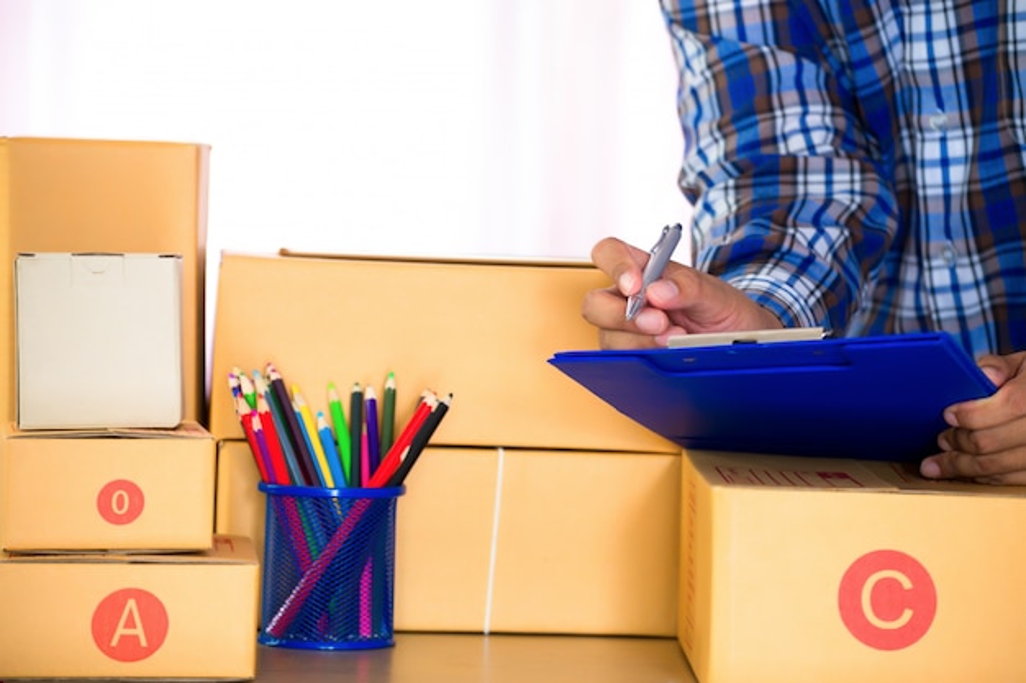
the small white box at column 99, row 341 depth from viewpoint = 1.28 meters.
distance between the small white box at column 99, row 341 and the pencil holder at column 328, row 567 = 0.21 meters.
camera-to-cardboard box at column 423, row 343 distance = 1.42 meters.
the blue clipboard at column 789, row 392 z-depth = 1.23 meters.
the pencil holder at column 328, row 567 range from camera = 1.33 meters.
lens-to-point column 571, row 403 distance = 1.42 meters.
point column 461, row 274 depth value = 1.42 meters.
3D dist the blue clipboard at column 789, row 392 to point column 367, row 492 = 0.29 meters.
